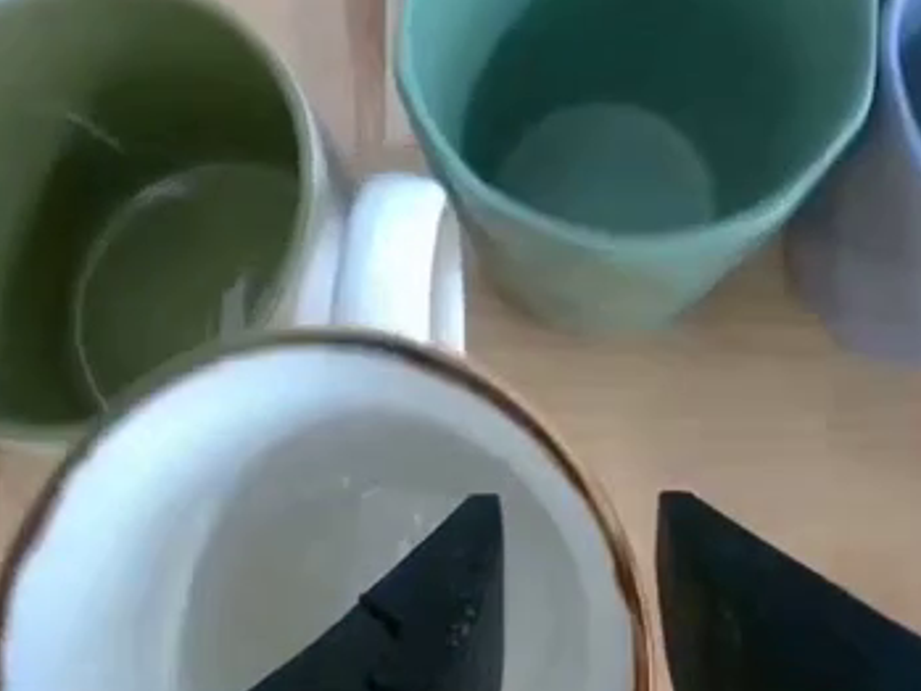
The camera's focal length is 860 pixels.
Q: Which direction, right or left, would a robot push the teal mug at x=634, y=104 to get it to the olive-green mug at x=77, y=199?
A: Left.
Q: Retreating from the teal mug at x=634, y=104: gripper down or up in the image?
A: Down.
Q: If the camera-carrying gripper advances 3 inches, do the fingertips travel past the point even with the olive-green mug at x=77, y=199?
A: No.
